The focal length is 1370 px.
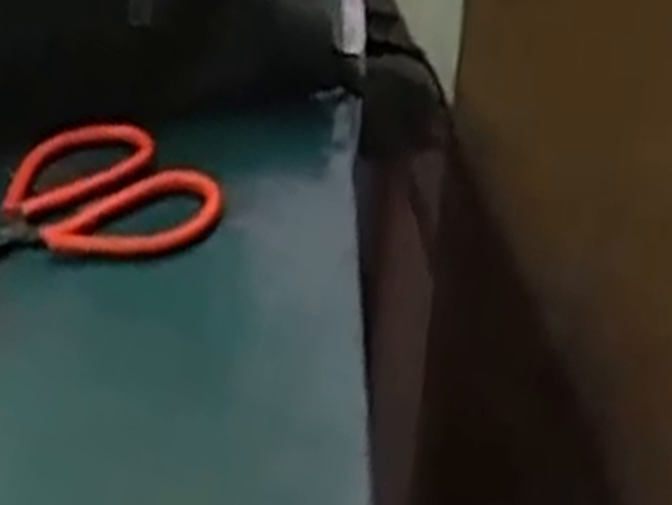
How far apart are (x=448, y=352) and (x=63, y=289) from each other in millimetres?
504

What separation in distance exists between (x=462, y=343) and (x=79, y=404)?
52.3cm

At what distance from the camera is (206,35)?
0.58 meters

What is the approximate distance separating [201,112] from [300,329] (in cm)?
13.4

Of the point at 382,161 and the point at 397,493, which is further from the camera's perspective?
the point at 397,493

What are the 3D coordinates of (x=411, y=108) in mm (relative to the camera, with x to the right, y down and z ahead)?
(44, -83, 797)

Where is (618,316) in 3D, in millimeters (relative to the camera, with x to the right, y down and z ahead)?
(190, 42, 958)

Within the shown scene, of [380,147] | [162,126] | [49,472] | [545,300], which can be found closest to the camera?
[49,472]

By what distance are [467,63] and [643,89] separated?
12.2cm

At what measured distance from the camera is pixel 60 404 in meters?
0.47

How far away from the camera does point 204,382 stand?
1.555ft

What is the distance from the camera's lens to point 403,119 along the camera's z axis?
0.81m

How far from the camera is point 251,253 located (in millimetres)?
515

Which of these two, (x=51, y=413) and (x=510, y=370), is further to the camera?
(x=510, y=370)

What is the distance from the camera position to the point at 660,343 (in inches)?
38.40

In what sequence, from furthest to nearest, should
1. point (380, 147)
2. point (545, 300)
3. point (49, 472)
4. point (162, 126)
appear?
point (545, 300) > point (380, 147) > point (162, 126) > point (49, 472)

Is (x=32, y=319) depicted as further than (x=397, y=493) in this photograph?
No

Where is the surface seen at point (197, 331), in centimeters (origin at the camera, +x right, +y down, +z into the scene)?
(-4.9, 2.8, 48.6)

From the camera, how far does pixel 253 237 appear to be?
523 mm

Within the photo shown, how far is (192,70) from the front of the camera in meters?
0.58

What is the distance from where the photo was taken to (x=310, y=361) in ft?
1.59

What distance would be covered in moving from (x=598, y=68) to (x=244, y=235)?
49.1cm

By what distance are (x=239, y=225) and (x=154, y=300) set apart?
0.05m
